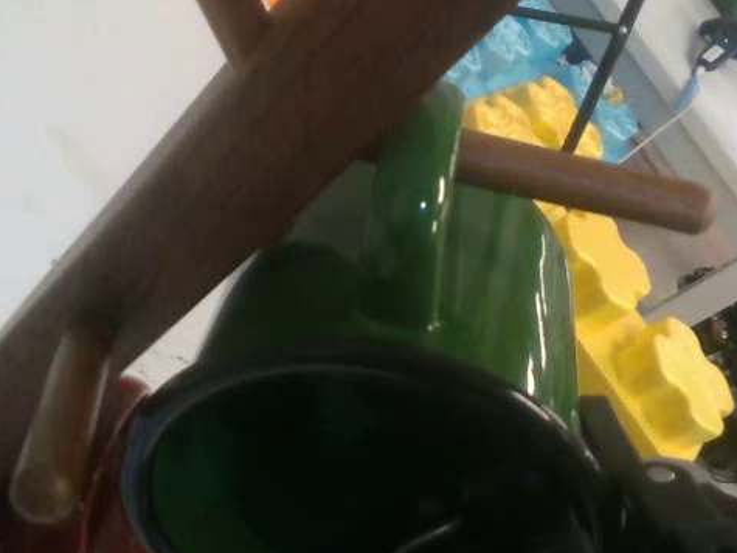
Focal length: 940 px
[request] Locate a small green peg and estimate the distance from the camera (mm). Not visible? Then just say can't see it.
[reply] can't see it
